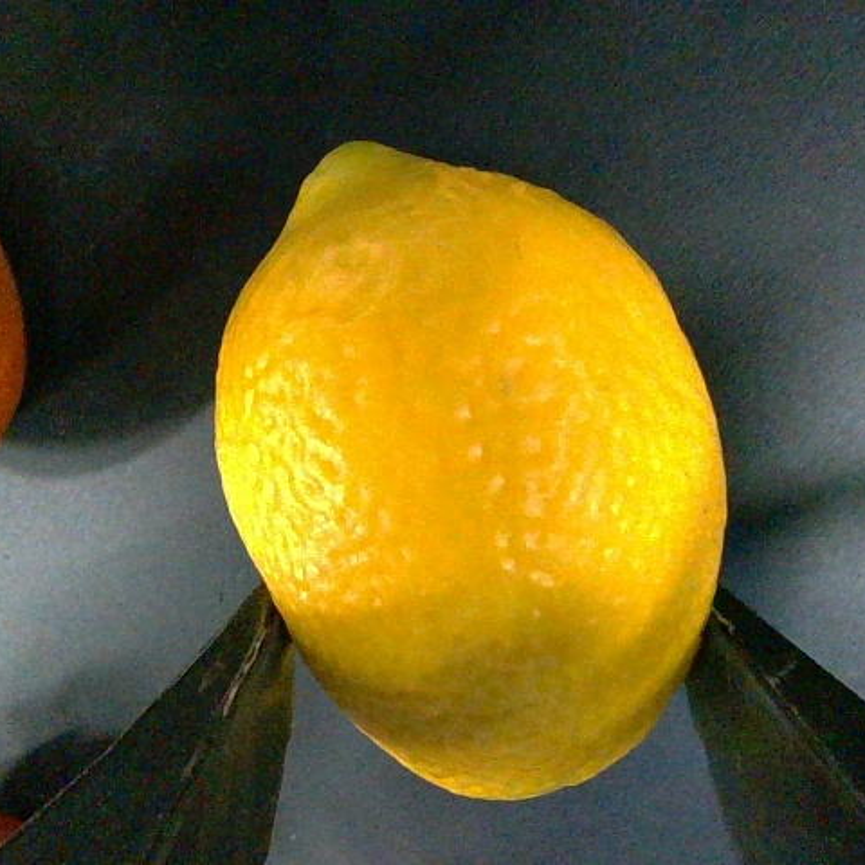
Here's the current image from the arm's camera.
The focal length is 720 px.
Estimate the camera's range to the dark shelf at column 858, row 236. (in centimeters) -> 10.1 cm
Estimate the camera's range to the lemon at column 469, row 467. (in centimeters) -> 6.9 cm
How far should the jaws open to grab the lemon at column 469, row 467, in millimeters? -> 60 mm
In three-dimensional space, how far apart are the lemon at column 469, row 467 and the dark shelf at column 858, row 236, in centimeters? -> 7.3 cm
